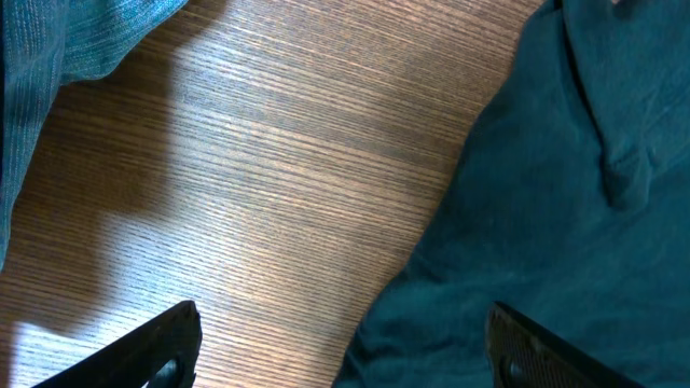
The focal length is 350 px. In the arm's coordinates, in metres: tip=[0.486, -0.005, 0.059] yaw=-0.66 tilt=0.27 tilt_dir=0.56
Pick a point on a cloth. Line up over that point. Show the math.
Cloth: at (554, 237)
Going straight down, the gripper lands at: (328, 238)
Gap right in the picture ≈ 0.107 m
Gap up in the picture ≈ 0.001 m
Picture right, in the arm's axes = (cos(yaw), sin(yaw)) = (cos(-0.66), sin(-0.66)) = (0.790, -0.613)
Picture up, in the arm's axes = (-sin(yaw), cos(yaw)) = (0.613, 0.790)
Move = gap right · picture right + gap up · picture up = 0.107 · (0.790, -0.613) + 0.001 · (0.613, 0.790) = (0.085, -0.065) m
New position = tip + move = (0.486, -0.005) + (0.085, -0.065) = (0.571, -0.070) m
Distance to move = √(0.085² + (-0.065)²) = 0.107 m
Lined up already (within 0.02 m)? 0.107 ≥ 0.02, so no
